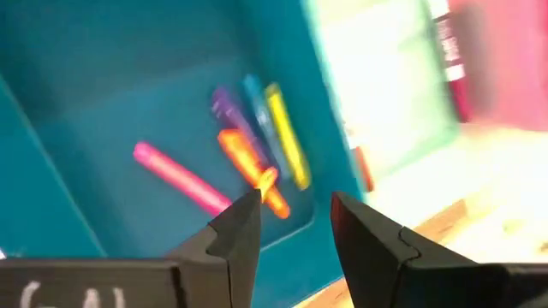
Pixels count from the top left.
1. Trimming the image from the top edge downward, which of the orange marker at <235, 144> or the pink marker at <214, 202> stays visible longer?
the pink marker
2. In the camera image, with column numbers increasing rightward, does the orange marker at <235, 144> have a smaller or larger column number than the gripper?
smaller
